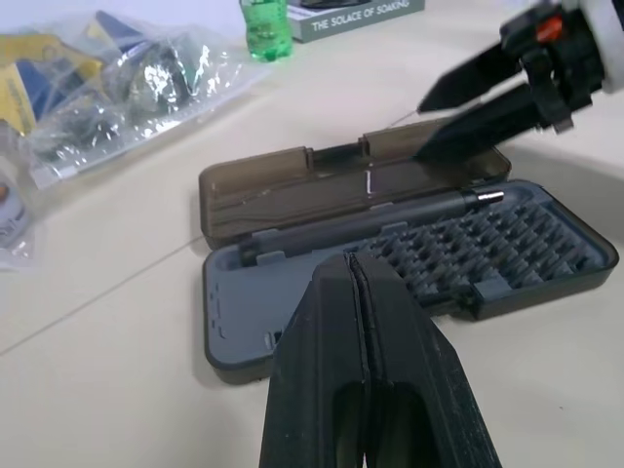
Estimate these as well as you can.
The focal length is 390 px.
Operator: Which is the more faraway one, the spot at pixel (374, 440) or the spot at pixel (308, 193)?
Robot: the spot at pixel (308, 193)
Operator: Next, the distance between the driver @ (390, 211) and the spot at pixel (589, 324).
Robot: roughly 4.3 in
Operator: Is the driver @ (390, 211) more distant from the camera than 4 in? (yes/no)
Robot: yes
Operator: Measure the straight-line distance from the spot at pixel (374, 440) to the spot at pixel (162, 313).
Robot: roughly 6.9 in
